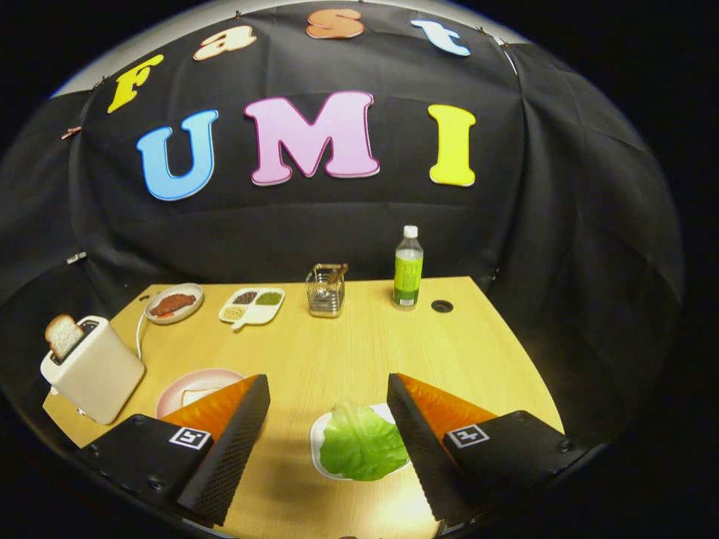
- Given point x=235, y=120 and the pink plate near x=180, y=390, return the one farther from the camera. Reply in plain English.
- Between point x=235, y=120 and the pink plate near x=180, y=390, the object deeper in the scene is point x=235, y=120.
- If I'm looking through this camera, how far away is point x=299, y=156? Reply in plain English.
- Relative to the camera, point x=299, y=156 sits at a depth of 23.9 inches.
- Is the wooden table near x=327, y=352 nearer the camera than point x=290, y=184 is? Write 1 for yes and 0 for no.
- 1
